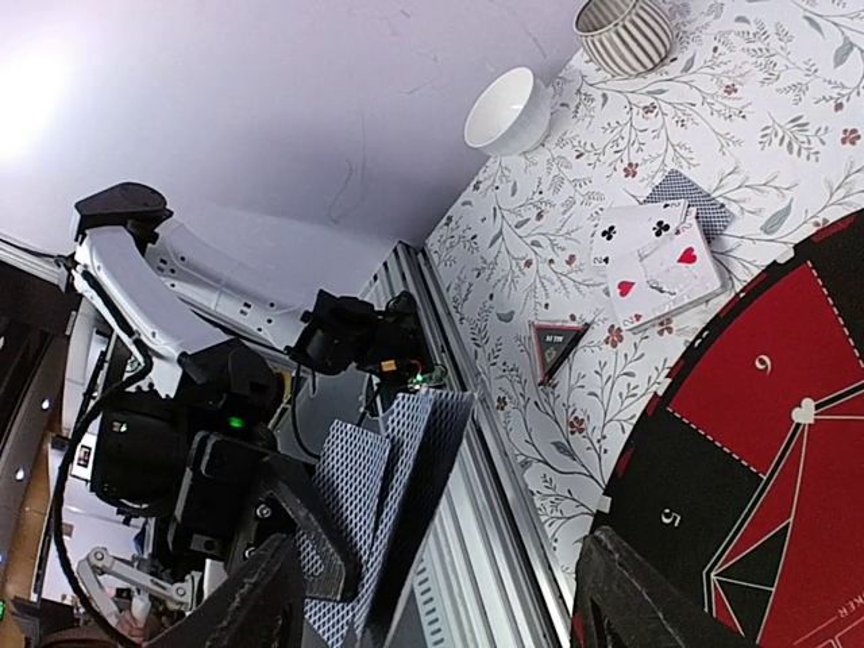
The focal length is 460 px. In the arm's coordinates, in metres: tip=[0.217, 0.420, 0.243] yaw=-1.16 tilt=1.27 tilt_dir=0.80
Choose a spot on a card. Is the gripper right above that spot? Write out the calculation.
Card: pixel (625, 228)
Where the gripper would land: (738, 548)
Offset right in the picture ≈ -0.005 m
Offset up in the picture ≈ 0.264 m
Picture right, in the arm's axes = (cos(yaw), sin(yaw)) = (cos(-1.16), sin(-1.16)) = (0.399, -0.917)
Picture up, in the arm's axes = (-sin(yaw), cos(yaw)) = (0.917, 0.399)
Move = offset right × picture right + offset up × picture up = -0.005 × (0.399, -0.917) + 0.264 × (0.917, 0.399) = (0.240, 0.110) m
Goal = tip + move = (0.217, 0.420) + (0.240, 0.110) = (0.457, 0.530) m
Distance to move = √(0.240² + 0.110²) = 0.264 m
Lined up (within 0.02 m)? 0.264 ≥ 0.02, so no
